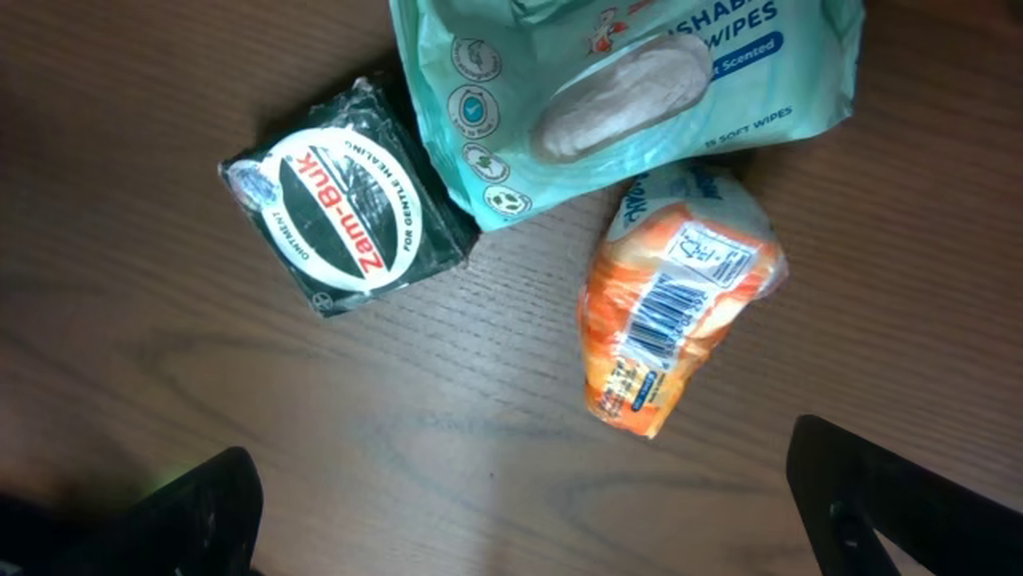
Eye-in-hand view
**Question:** To push the barcode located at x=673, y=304 off the nearer of the photo's left and right edges, which side of it do I poke, right or left?
**Answer:** left

**Question:** If a pan meant to centre the barcode went the wrong way, which edge of the view would the barcode drift toward, left or right?
**Answer:** right

**Question:** If a slot were cut just big enough for the barcode to pass through lying flat, could the packet located at x=691, y=258 also pass through it?
**Answer:** no

**Question:** Would making a life-size cutout of the packet located at x=691, y=258 as large as the barcode really is require scaling it down?
**Answer:** yes

